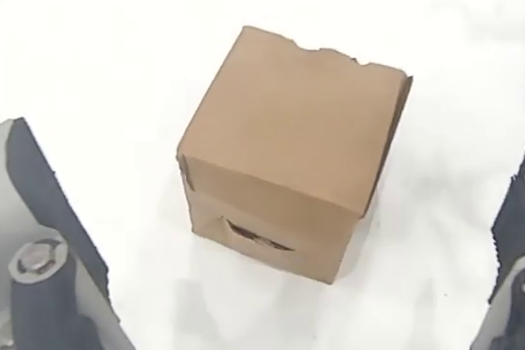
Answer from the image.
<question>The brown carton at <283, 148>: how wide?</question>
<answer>7.8 cm wide.</answer>
